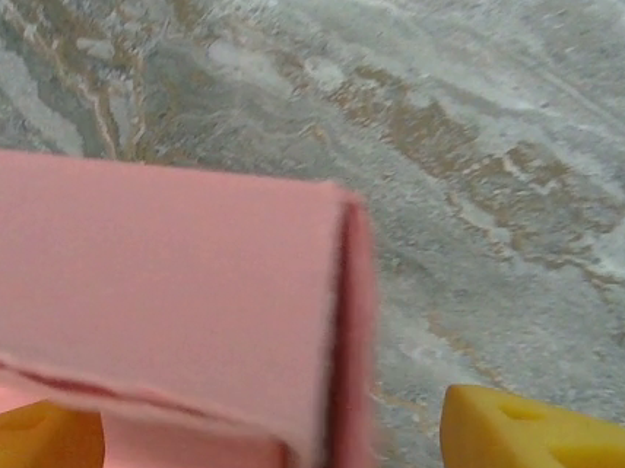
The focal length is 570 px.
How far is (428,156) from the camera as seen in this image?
0.228 metres

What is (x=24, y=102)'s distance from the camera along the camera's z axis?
21.4cm

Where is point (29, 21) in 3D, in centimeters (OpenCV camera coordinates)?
(-11.7, -8.8, 22.2)

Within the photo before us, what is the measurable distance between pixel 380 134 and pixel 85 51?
124 mm

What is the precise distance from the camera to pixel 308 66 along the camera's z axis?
231 mm

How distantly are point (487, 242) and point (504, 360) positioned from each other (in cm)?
4.4

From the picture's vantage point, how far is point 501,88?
9.35 inches

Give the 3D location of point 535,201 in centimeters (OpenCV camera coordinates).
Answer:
(8.6, -1.3, 22.9)

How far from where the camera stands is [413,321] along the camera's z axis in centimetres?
21.4

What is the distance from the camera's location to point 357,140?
0.226 meters

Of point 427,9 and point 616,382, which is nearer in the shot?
point 616,382

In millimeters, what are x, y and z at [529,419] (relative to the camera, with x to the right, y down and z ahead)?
(30, 25, 82)

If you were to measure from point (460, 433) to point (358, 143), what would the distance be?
15.1cm

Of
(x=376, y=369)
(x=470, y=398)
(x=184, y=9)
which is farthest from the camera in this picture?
(x=184, y=9)

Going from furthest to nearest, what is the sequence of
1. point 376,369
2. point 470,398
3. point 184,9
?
point 184,9 > point 376,369 > point 470,398

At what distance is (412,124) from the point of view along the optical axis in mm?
230

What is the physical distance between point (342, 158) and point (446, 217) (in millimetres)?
46

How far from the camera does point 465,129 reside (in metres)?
0.232

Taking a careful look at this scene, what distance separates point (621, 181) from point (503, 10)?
0.086m

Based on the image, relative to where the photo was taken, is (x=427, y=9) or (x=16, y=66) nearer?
(x=16, y=66)

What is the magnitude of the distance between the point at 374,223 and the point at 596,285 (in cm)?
8.7

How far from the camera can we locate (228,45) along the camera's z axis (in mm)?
229

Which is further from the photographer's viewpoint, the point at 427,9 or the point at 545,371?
the point at 427,9
